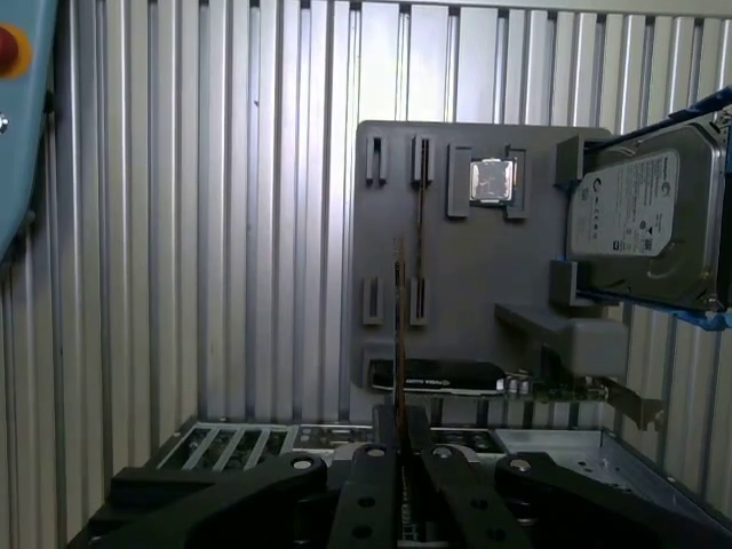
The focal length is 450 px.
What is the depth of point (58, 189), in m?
0.357
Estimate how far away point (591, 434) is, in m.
0.377
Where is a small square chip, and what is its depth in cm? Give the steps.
Pixel: (493, 181)
Edge pixels: (492, 204), (493, 158)
Size in the image = √((493 - 492)² + (204 - 158)²) = 46 px
Real size ≈ 3.5 cm
Distance from the camera = focal length × real size / size in the image = 450 × 3.5 / 46 = 34.2 cm
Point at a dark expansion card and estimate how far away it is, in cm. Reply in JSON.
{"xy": [446, 376], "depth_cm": 30.0}
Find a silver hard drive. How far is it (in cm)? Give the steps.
Pixel: (646, 212)
Edge pixels: (649, 134), (649, 301)
Size in the image = 301 - 134 = 167 px
Real size ≈ 9.8 cm
Distance from the camera = focal length × real size / size in the image = 450 × 9.8 / 167 = 26.4 cm
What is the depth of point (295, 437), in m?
0.344
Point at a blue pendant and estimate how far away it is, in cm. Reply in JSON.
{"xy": [17, 125], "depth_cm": 31.6}
